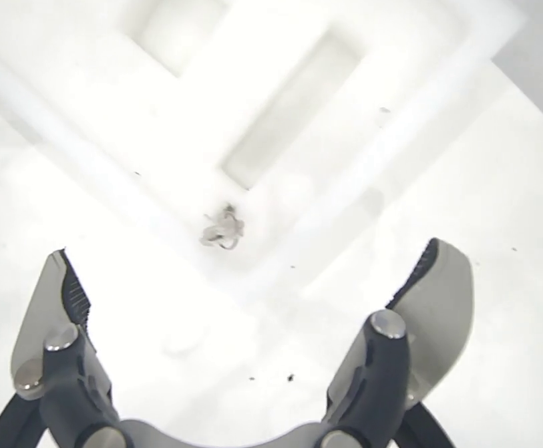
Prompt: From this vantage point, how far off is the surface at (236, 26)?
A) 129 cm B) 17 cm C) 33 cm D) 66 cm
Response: B) 17 cm

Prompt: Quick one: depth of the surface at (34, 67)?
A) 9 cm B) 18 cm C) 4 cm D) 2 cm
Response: B) 18 cm

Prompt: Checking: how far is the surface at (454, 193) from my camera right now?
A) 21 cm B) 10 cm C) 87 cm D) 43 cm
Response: A) 21 cm

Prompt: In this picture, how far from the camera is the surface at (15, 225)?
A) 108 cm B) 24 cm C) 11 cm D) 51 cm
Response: B) 24 cm

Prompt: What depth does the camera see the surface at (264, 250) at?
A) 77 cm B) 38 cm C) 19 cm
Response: C) 19 cm

